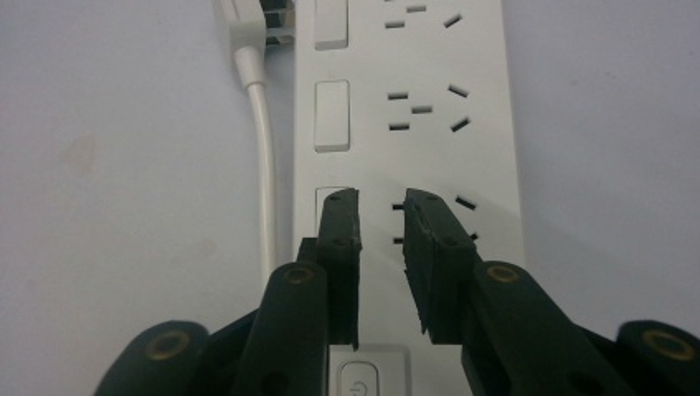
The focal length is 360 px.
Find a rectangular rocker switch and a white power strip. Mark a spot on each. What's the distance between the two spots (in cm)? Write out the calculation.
Rectangular rocker switch: at (331, 116), depth ≈ 14.5 cm
White power strip: at (413, 124), depth ≈ 14.0 cm
Gap in the image plane ≈ 3.3 cm
Depth gap = 14.5 − 14.0 = 0.5 cm
Distance = √(gap in the image plane² + depth gap²) = √(3.3² + 0.5²) = 3.3 cm
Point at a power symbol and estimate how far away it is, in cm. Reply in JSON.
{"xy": [364, 378], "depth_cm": 12.8}
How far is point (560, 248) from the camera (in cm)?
14.8
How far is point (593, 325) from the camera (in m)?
0.14
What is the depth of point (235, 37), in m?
0.15
